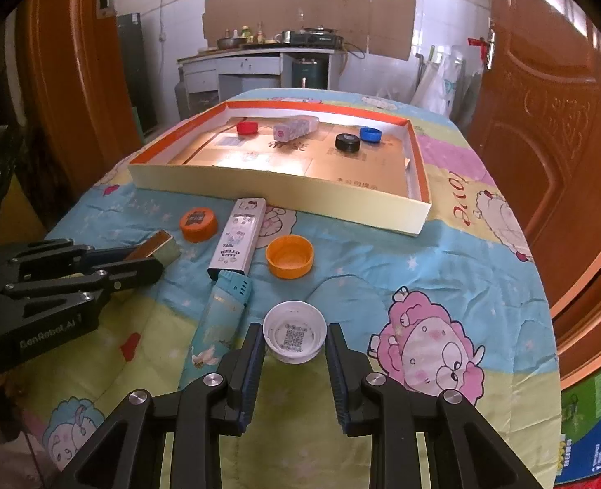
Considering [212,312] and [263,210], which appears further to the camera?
[263,210]

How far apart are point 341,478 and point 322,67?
1.888 meters

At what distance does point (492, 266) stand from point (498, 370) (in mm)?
93

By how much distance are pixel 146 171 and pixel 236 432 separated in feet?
0.826

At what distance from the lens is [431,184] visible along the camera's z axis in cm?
25.3

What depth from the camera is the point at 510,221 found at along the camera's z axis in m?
0.220

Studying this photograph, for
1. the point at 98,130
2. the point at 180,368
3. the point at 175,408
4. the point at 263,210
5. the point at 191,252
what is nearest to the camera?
the point at 175,408

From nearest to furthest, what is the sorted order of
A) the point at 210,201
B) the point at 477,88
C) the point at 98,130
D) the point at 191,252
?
the point at 191,252 → the point at 210,201 → the point at 98,130 → the point at 477,88

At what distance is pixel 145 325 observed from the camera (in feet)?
0.440

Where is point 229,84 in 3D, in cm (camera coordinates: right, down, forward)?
(-54.8, -126.5, 166.6)

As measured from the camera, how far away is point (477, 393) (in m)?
0.103

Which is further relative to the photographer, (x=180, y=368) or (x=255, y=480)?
(x=180, y=368)

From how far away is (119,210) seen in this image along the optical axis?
0.216 meters

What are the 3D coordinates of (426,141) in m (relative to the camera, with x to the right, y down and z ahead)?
(0.202, -0.169, 0.352)

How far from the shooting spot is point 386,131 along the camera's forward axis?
1.097 feet

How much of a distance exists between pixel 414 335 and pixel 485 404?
0.067 meters

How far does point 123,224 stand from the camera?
20.1 centimetres

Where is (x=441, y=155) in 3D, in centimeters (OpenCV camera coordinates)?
(20.5, -13.4, 31.8)

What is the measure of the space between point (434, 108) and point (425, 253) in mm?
1359

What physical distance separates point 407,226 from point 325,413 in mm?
144

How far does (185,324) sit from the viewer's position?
5.35 inches

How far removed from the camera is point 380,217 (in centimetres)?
18.8

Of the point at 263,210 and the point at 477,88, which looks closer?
the point at 263,210
